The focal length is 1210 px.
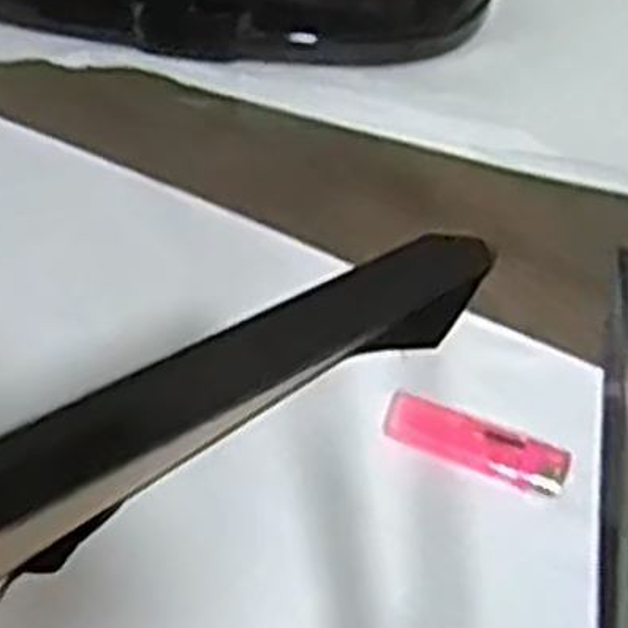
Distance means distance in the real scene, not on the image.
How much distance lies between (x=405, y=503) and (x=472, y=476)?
3.1cm

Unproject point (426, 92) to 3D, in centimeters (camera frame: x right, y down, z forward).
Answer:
(5.7, -11.2, 61.8)

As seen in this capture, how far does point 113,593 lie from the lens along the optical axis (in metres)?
0.473

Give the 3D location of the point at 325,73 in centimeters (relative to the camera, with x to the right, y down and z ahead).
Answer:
(0.5, -12.1, 61.2)

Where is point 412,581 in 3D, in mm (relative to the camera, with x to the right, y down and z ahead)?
(39, 108, 488)

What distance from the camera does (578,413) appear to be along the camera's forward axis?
52.4 centimetres

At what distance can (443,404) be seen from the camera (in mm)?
522

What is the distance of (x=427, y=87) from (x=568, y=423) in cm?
19.6

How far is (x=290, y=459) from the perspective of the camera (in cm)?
50.6

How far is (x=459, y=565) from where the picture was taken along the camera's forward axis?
0.493m

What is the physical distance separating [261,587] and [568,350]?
0.174 m

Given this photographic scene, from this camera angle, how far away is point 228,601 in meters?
0.479

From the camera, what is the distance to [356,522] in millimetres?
499

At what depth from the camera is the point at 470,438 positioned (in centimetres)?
51.7

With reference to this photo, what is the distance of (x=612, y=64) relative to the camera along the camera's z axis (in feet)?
2.103
